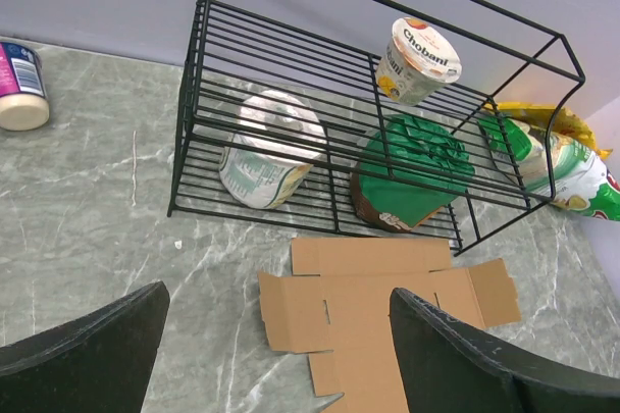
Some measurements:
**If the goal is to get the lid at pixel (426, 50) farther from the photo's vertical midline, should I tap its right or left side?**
left

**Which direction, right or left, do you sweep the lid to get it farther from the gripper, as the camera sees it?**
right

